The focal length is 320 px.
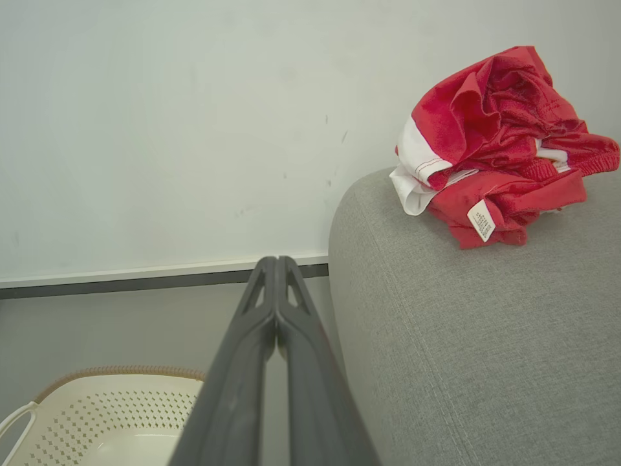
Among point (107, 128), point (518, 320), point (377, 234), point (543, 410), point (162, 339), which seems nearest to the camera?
point (543, 410)

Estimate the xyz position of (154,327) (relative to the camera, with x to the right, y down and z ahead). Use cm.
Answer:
(-36.9, 22.2, 70.6)

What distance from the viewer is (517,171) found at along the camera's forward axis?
31.4 centimetres

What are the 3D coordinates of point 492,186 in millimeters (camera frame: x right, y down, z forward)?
(154, -39, 281)

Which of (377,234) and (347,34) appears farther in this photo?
(347,34)

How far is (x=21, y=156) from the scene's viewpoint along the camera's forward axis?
62.1cm

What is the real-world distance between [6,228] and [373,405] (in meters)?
0.914

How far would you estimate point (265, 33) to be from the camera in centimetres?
54.4

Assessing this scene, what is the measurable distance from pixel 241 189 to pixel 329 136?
213mm

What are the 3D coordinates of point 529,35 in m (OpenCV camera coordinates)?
(0.369, -0.333, 0.564)

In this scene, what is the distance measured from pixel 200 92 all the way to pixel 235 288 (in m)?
0.452

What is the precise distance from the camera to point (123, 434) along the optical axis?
49.7 cm

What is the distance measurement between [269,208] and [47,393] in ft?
1.676

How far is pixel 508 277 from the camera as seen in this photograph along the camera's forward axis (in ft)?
0.912

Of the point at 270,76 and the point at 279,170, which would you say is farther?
the point at 279,170

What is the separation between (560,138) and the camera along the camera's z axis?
12.35 inches

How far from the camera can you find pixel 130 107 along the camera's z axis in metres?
0.588

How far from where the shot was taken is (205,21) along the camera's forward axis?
53.1cm

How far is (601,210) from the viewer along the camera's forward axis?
33.4 centimetres

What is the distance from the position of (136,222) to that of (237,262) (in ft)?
0.821

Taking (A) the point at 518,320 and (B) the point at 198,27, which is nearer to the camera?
(A) the point at 518,320

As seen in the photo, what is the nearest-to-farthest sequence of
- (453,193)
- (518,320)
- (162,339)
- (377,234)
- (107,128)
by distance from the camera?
(518,320) < (453,193) < (377,234) < (107,128) < (162,339)

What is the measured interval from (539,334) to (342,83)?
50.8 cm
